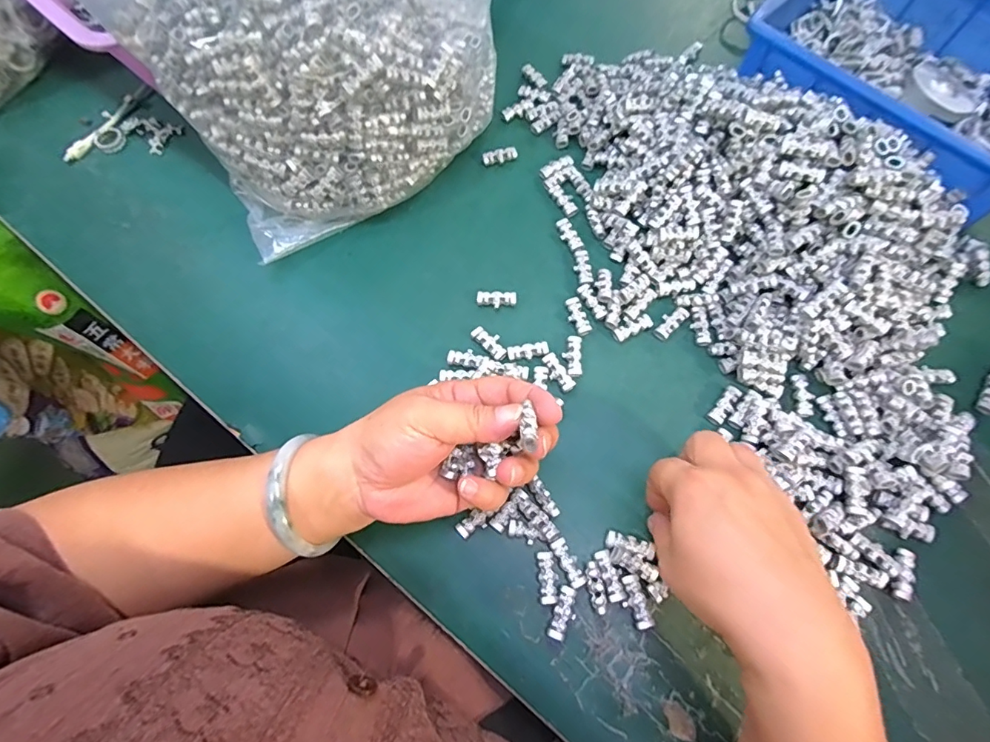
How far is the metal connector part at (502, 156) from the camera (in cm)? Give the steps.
Edges: (482, 161), (517, 151)
Real span ≈ 3.2 cm
Span in pixels = √((517 − 482)² + (161 − 151)²) = 36 px
Focal length ≈ 480 px
Depth = focal length × real span / span in pixels = 480 × 3.2 / 36 = 42.7 cm
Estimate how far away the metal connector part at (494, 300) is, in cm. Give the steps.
Edges: (475, 300), (517, 300)
Real span ≈ 3.2 cm
Span in pixels = 517 − 475 = 42 px
Depth = focal length × real span / span in pixels = 480 × 3.2 / 42 = 36.6 cm
